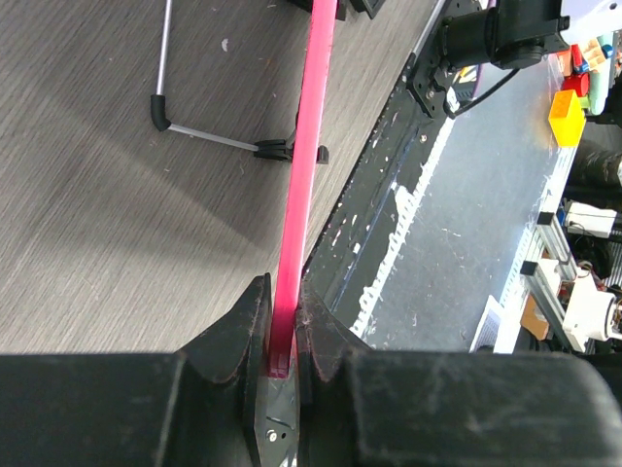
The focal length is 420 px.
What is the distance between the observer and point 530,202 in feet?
2.740

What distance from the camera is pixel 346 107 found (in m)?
0.452

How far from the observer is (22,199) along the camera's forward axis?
0.254m

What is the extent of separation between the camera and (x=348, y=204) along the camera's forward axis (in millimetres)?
468

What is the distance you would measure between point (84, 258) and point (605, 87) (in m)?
1.074

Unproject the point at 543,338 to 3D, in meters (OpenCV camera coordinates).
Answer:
(0.502, 0.226, 0.933)

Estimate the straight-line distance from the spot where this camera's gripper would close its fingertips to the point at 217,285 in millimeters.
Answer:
225

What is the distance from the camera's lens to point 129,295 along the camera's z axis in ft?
1.010

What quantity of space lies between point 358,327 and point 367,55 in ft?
1.013

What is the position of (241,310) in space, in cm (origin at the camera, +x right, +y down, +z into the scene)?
(-1.8, 2.0, 10.7)

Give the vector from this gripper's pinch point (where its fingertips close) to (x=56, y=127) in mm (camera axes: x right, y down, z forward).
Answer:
(-154, -88, 114)

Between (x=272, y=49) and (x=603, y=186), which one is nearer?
(x=272, y=49)

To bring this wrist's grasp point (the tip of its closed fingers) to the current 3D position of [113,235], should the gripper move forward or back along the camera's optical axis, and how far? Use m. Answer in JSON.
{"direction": "forward", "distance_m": 0.146}

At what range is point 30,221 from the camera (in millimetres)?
258

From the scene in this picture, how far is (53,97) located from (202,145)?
11.1cm

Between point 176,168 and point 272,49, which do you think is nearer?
point 176,168

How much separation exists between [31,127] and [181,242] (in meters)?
0.130

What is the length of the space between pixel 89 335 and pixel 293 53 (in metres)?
0.298

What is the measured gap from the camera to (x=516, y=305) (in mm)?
841

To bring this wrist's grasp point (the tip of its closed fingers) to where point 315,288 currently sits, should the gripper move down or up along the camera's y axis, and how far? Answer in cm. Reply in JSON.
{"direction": "down", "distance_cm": 3.9}

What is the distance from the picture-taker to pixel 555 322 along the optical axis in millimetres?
980

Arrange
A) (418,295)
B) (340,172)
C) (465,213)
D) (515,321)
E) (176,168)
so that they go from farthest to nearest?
1. (515,321)
2. (465,213)
3. (418,295)
4. (340,172)
5. (176,168)

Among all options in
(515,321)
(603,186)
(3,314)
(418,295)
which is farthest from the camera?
(603,186)

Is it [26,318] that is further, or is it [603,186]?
[603,186]

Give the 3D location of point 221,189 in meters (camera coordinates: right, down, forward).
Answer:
(-0.077, -0.038, 0.354)

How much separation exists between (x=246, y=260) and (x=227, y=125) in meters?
0.120

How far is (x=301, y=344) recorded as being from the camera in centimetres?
8.5
